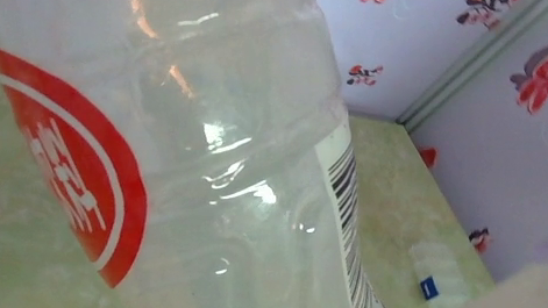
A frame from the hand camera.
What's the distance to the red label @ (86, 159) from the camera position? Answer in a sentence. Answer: The red label @ (86, 159) sits 5.6 cm from the camera.
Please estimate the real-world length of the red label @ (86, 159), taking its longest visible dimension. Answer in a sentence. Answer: The real-world length of the red label @ (86, 159) comes to approximately 2.5 cm.
